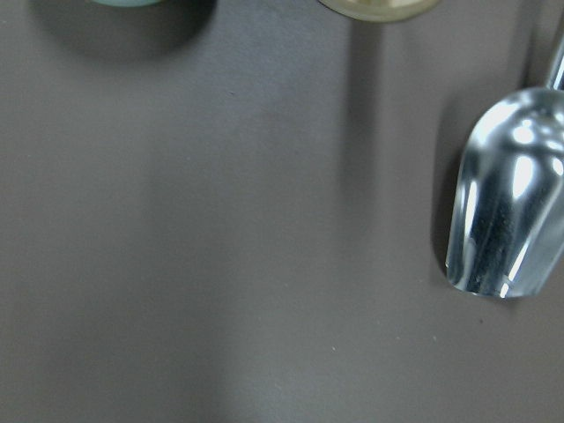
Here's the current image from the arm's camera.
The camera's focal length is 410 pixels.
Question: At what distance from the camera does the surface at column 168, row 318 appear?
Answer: The surface at column 168, row 318 is at a depth of 11.3 inches.

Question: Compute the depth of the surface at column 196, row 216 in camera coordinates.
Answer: The surface at column 196, row 216 sits 11.5 inches from the camera.

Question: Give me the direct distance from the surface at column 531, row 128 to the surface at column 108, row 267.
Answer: In the real scene, the surface at column 531, row 128 and the surface at column 108, row 267 are separated by 12.3 inches, point to point.

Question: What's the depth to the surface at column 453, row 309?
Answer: The surface at column 453, row 309 is at a depth of 11.9 inches.

